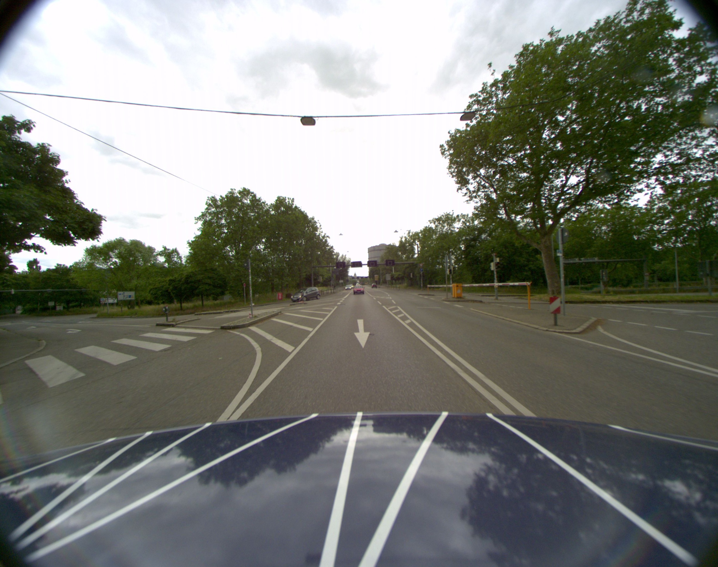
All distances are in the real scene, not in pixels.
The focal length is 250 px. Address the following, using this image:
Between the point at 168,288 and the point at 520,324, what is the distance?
38.7 meters

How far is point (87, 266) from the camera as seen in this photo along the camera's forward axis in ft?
151

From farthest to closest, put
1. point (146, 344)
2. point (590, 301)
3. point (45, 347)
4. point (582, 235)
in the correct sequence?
point (582, 235) > point (590, 301) > point (45, 347) > point (146, 344)

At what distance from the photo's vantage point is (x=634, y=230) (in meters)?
38.7

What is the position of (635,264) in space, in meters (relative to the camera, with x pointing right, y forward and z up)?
(47.35, 43.42, 3.78)

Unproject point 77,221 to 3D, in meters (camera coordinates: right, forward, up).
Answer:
(-15.65, 13.98, 3.62)

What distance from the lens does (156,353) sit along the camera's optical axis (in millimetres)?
7374

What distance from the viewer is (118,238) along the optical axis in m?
49.0

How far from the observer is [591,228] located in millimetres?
42214

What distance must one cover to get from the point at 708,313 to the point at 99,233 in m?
30.6

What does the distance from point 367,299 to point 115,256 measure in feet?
164

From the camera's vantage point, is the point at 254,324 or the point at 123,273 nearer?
the point at 254,324

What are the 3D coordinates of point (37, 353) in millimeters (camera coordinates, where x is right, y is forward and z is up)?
(-11146, 8711, -2317)

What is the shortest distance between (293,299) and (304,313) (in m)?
14.3

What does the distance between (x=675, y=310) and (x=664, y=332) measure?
6805mm

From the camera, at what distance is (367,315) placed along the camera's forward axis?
1292 centimetres

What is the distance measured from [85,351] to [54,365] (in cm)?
183

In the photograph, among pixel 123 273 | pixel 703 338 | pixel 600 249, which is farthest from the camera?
pixel 123 273

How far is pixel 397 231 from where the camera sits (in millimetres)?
28803

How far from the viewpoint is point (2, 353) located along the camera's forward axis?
29.4ft

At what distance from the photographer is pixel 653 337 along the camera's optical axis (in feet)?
21.8

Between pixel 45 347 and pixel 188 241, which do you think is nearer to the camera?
pixel 45 347

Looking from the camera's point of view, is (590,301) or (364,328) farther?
(590,301)
